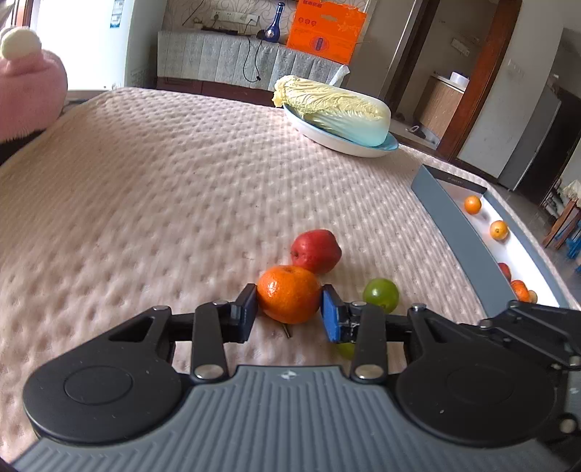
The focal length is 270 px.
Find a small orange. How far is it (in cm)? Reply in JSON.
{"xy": [289, 291], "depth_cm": 13.6}
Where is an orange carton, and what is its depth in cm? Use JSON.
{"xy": [325, 30], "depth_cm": 128.4}
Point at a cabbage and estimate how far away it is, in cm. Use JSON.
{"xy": [356, 117], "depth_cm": 38.1}
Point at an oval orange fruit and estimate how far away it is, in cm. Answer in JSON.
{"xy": [499, 230], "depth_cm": 32.1}
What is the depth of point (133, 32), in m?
1.049
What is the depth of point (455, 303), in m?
0.215
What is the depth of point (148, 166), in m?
0.243
